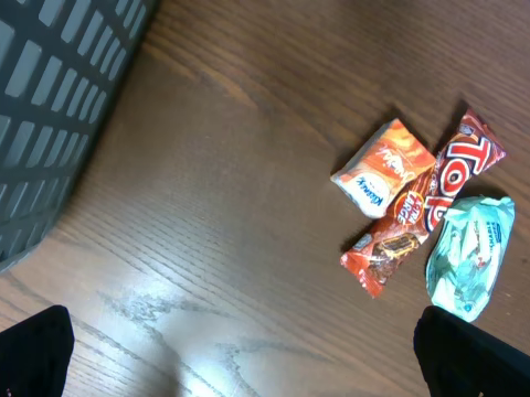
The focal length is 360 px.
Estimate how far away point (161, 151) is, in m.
0.332
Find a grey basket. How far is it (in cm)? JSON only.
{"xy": [4, 67], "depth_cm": 14.9}
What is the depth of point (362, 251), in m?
0.319
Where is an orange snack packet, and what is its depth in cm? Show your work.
Location: (392, 159)
Edge pixels: (353, 200), (414, 139)
Size in pixels = sqrt((414 - 353)^2 + (200 - 139)^2) = 86 px
Actual size: about 7.2 cm
Depth = focal length * actual size / size in pixels = 360 * 7.2 / 86 = 30.1 cm
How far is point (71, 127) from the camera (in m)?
0.244
